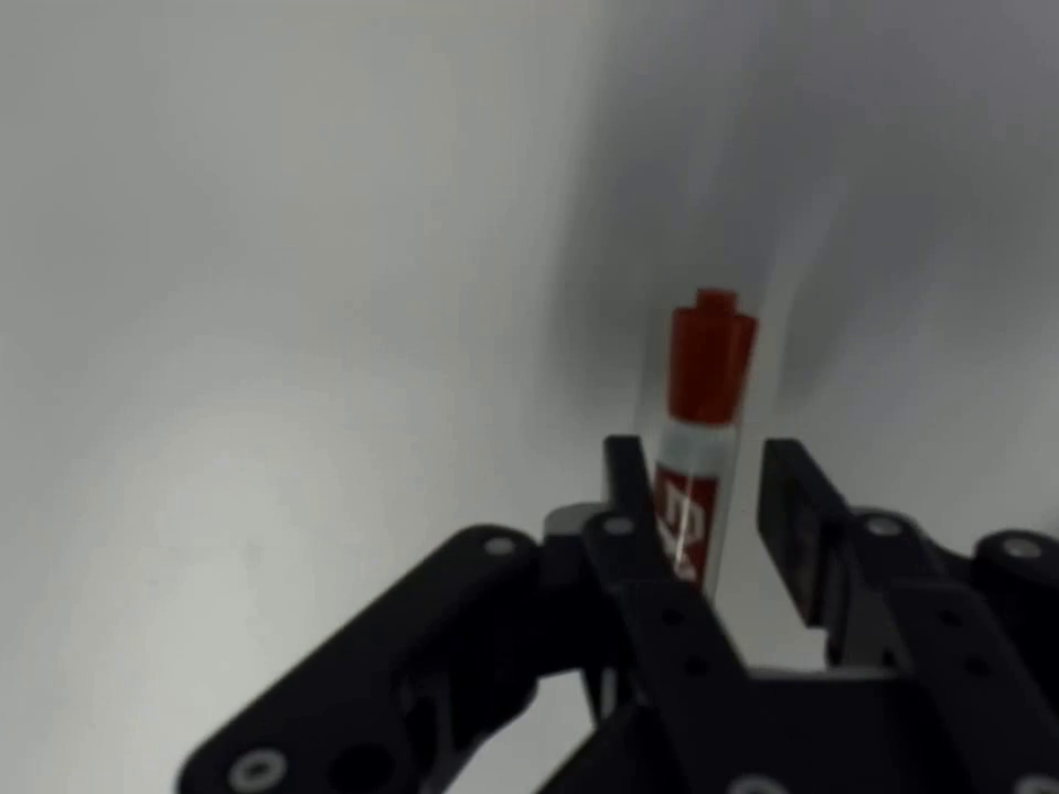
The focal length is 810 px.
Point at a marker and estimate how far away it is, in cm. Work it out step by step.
Pixel: (710, 332)
Edge pixels: (662, 434), (735, 445)
Apparent size = √((735 − 662)² + (445 − 434)²) = 74 px
Real size ≈ 1.6 cm
Depth = focal length × real size / apparent size = 810 × 1.6 / 74 = 17.5 cm
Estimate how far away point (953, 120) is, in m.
0.18
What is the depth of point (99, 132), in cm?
16.8
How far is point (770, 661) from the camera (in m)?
0.21
